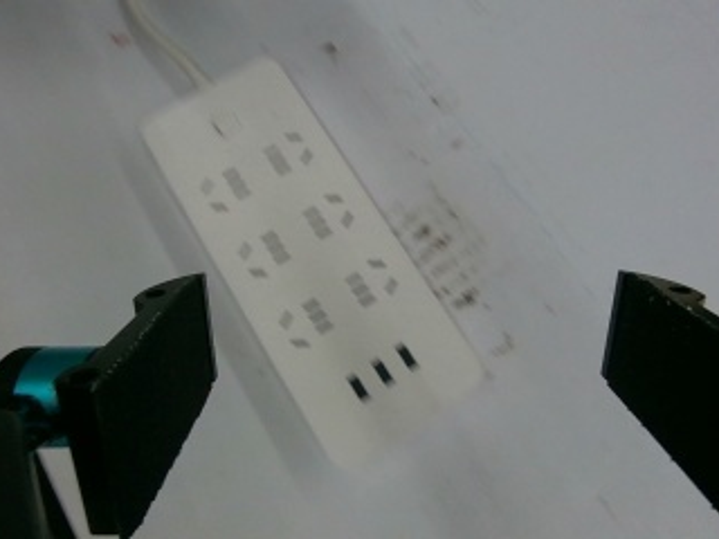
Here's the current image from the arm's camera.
(1) Before I do anything, I need to know how wide the white power strip seen at (315, 252) is. Measure in centimetres. Just the number.
Solution: 8.4
(2) Sanity check: how long is the white power strip seen at (315, 252) really, in centimetres? Just the number.
Solution: 21.0
(3) Checking: how far is the white power strip seen at (315, 252) from my camera right now, in centimetres? Just the number.
Solution: 24.9
